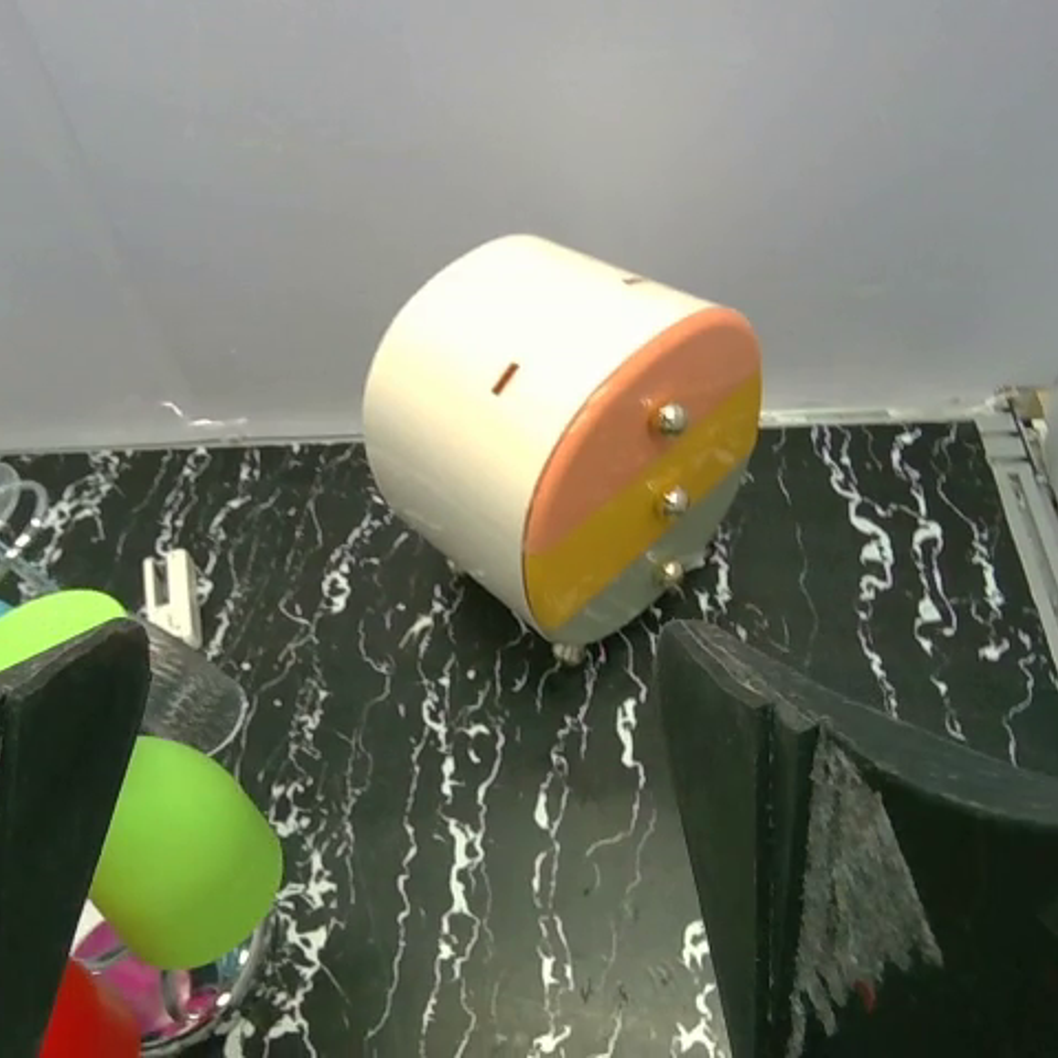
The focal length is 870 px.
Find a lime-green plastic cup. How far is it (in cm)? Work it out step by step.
Position in the image: (188, 880)
Edge pixels: (160, 965), (222, 768)
Span in pixels = √((222 − 160)² + (965 − 768)²) = 207 px
True span ≈ 8.6 cm
Depth = focal length × true span ÷ span in pixels = 870 × 8.6 ÷ 207 = 36.1 cm
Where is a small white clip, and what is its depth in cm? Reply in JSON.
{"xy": [168, 583], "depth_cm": 74.9}
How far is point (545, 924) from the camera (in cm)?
54.5
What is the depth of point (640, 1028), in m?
0.499
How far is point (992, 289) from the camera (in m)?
0.675
